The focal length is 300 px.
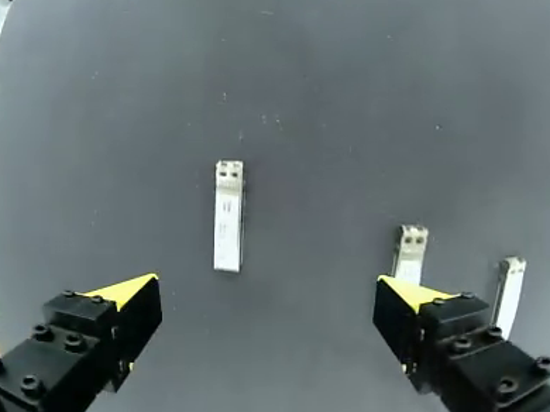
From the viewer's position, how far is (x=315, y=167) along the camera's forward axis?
5.97 inches

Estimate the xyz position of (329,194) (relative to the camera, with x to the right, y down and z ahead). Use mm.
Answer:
(28, -6, 151)

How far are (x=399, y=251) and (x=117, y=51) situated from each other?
0.214 metres

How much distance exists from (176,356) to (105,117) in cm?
16.1

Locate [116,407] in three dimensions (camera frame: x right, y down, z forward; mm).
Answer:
(-127, 172, 178)

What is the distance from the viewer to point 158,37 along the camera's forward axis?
15.8 cm

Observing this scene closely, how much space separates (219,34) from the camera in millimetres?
153

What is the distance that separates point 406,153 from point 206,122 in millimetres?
111

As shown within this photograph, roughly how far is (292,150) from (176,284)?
0.332ft

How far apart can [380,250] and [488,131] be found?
0.096 metres

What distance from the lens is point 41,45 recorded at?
17.0 centimetres

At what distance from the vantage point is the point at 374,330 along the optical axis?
0.500 feet

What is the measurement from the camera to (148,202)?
163mm

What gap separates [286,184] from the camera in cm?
15.4

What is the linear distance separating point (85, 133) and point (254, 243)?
0.135 m

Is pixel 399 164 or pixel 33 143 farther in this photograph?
pixel 33 143

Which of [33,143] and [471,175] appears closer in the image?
[471,175]

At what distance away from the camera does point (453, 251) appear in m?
0.145

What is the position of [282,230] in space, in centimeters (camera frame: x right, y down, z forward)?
(0.4, 1.3, 15.5)

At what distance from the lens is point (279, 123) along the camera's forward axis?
152mm
